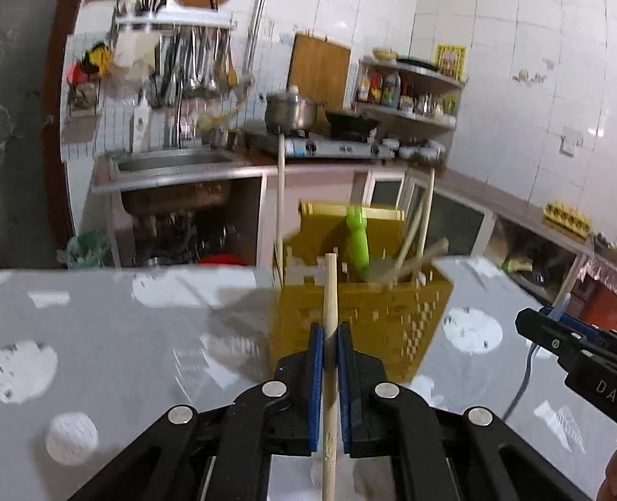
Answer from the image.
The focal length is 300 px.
I want to know how far the wooden chopstick seen at (330, 387) is from the camera. Report lengths in mm.
110 millimeters
Need depth of the yellow caddy seen at (377, 327) from the camera. Report lengths in mm.
242 millimeters
Is the distance from the camera to the spot at pixel (450, 49) greater than the distance to the spot at pixel (379, 316)?
yes
